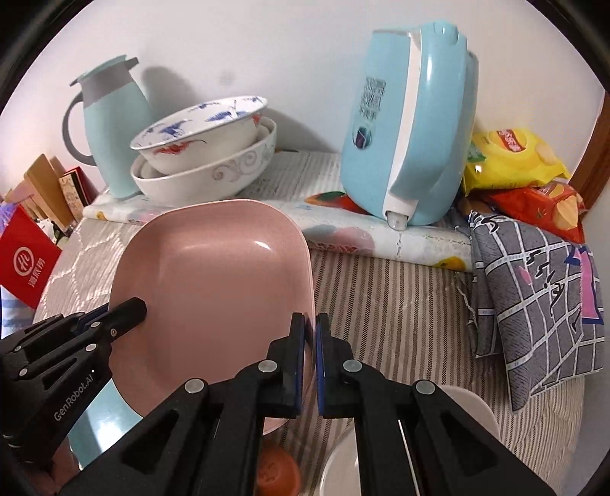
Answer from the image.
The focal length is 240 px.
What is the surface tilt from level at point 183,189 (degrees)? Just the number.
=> 79
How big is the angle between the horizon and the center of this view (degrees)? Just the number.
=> 54
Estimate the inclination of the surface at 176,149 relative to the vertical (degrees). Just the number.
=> 8
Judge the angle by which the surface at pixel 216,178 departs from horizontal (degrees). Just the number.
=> 81
